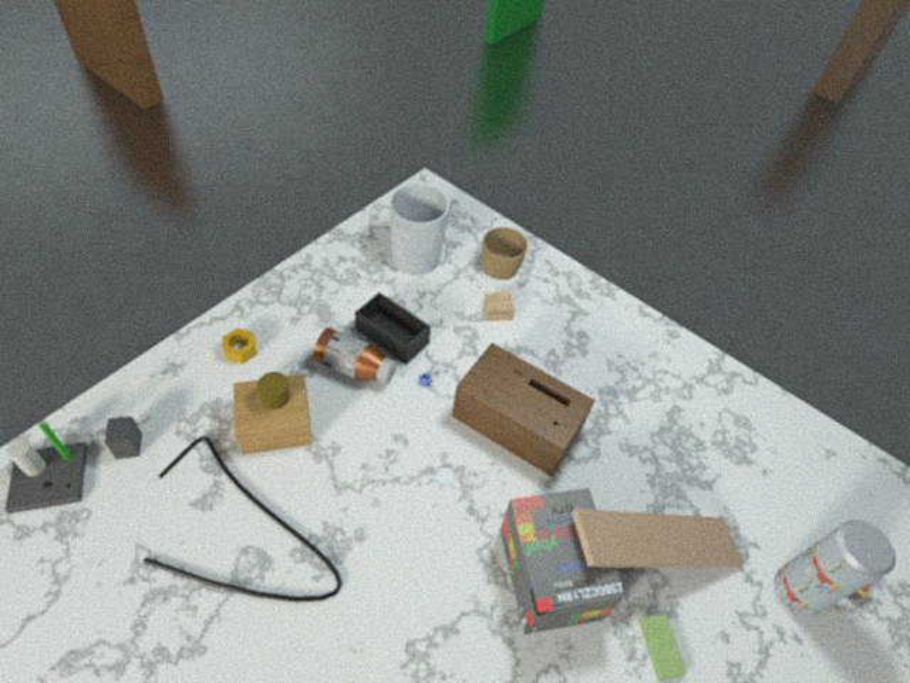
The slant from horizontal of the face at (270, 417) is 0 degrees.
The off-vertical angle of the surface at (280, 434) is 1 degree.
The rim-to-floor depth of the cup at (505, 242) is 4.7 cm.
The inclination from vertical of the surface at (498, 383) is 90 degrees.
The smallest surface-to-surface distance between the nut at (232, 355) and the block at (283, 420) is 5.9 cm.
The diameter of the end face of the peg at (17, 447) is 2.1 cm.
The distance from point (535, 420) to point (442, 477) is 12.5 cm.
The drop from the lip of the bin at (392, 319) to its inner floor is 3.3 cm.
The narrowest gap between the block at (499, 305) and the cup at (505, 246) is 3.5 cm.
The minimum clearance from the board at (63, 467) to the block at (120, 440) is 3.1 cm.
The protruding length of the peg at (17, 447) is 4.3 cm.
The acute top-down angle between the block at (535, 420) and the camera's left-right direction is 33 degrees.
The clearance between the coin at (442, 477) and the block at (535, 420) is 6.1 cm.
